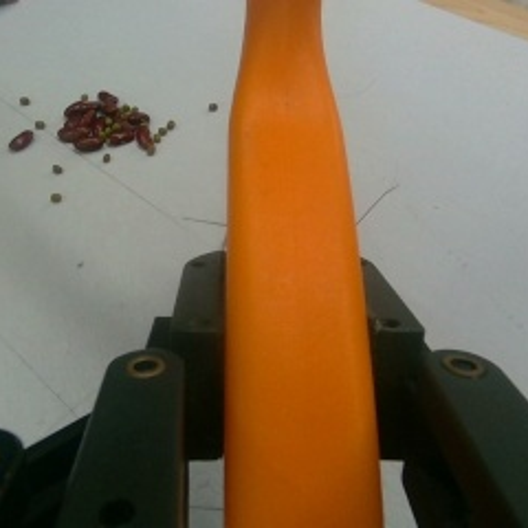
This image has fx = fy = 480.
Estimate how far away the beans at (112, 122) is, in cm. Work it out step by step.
True size ~ 4.9 cm
Edges: (64, 122), (150, 122)
Size in pixels = 150 - 64 = 86 px
Depth = focal length * true size / size in pixels = 480 * 4.9 / 86 = 27.3 cm
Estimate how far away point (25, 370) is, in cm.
18.7
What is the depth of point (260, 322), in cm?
7.9
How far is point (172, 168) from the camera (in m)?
0.256
